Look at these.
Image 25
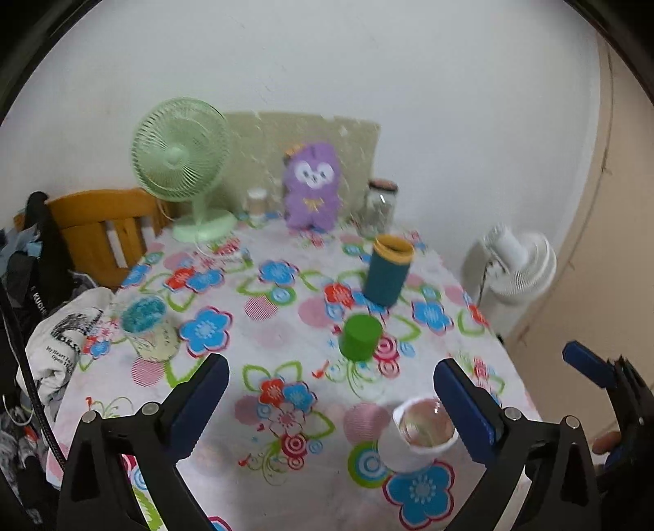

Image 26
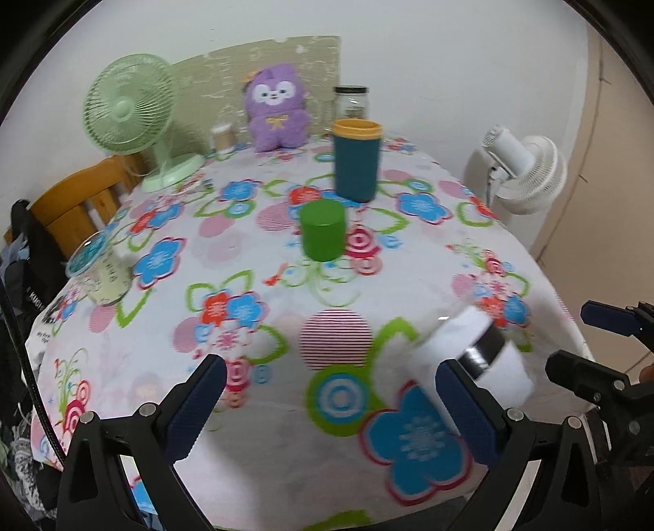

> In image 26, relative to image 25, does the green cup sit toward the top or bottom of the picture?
top
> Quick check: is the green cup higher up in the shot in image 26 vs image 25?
yes
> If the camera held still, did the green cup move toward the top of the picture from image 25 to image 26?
yes
